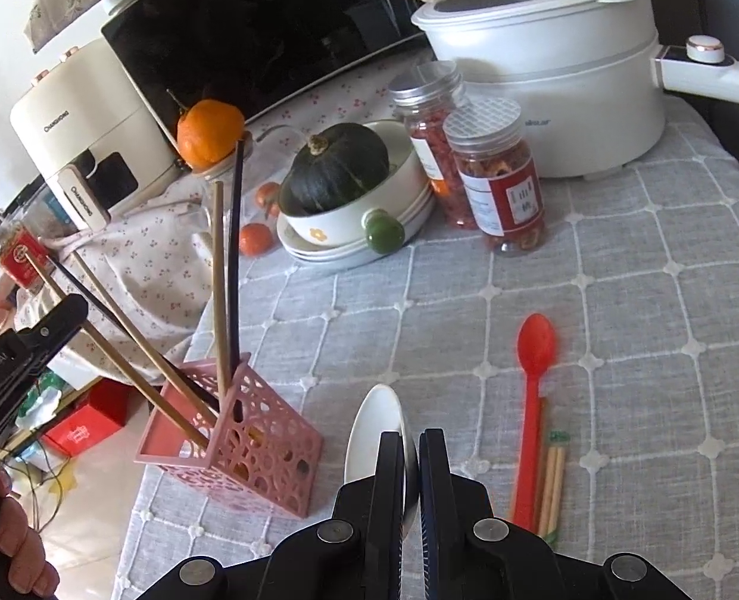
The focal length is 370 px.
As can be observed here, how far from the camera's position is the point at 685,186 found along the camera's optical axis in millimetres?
306

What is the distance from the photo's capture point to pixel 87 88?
1.635ft

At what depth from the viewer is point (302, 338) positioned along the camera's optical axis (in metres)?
0.389

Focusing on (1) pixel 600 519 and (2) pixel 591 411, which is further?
(2) pixel 591 411

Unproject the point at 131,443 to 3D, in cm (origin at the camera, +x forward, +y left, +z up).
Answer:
(90.1, 58.9, -33.7)

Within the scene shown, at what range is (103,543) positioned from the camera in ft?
2.425

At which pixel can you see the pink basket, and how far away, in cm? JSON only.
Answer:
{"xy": [254, 447], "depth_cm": 24.4}

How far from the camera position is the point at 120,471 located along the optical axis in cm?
85.7

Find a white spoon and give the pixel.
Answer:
[373,430]

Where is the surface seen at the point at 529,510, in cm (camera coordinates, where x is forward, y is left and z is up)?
(20.5, -8.6, -11.5)

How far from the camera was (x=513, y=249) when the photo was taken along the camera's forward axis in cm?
34.4

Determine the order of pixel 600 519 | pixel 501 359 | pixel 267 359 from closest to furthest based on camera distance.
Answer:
pixel 600 519, pixel 501 359, pixel 267 359

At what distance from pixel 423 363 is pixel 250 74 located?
1.490 ft

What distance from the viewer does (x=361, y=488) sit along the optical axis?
0.286 feet

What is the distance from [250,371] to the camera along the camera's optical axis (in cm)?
25.5

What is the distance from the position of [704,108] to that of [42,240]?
108.2 centimetres

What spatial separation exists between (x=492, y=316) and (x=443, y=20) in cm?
25.2

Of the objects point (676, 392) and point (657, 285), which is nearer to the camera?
point (676, 392)

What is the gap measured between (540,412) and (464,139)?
18.8cm
